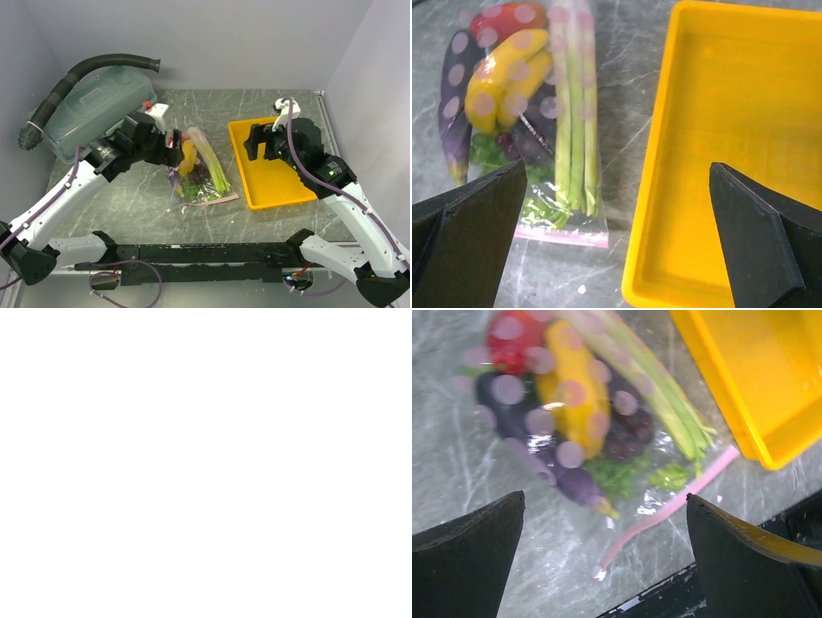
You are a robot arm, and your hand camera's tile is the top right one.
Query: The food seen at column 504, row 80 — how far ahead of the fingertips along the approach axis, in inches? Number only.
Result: 7.7
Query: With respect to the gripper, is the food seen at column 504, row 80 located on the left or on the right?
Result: left
